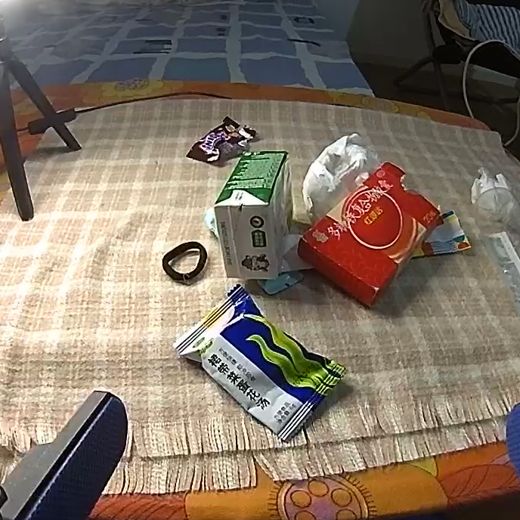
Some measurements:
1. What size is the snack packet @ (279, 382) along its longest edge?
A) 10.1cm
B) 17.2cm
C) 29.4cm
A
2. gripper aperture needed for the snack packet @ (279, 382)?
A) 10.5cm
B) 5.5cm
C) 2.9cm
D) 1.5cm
B
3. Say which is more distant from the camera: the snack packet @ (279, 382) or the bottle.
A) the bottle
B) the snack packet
A
